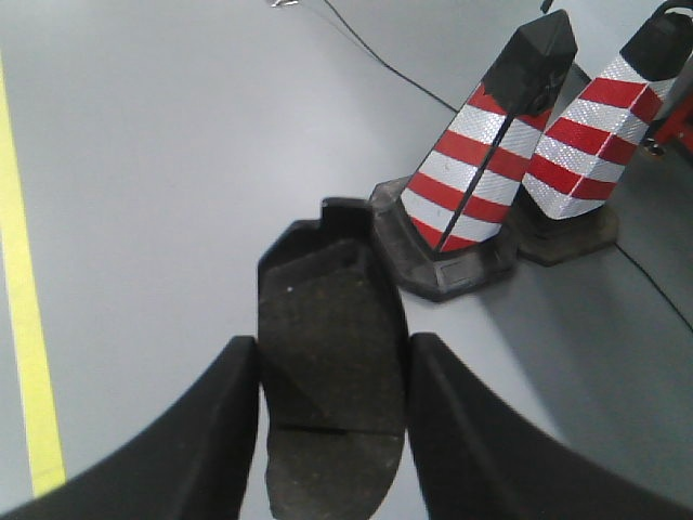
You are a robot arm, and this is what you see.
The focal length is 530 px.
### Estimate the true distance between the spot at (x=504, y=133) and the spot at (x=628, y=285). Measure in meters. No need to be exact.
0.73 m

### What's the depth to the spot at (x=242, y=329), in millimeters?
1210 mm

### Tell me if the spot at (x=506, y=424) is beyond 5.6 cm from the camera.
yep

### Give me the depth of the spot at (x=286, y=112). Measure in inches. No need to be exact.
65 in

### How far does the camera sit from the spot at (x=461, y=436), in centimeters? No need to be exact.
8 cm

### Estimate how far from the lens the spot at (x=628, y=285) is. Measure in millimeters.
1481 mm

